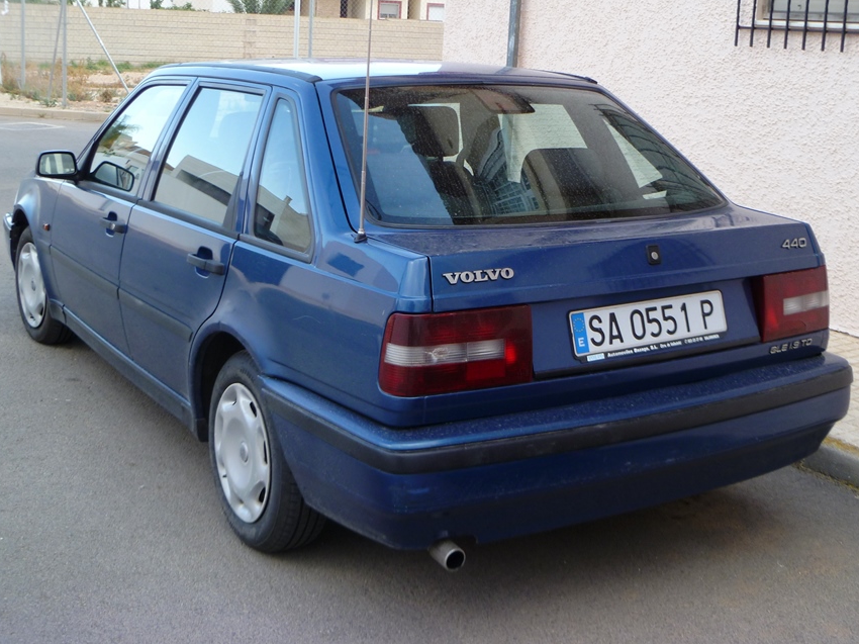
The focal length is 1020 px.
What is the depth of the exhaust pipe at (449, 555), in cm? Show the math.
Edges: (435, 543), (461, 568)
True size ≈ 8.4 cm
Apparent size = sqrt((461 - 435)^2 + (568 - 543)^2) = 36 px
Distance = focal length * true size / apparent size = 1020 * 8.4 / 36 = 238.0 cm
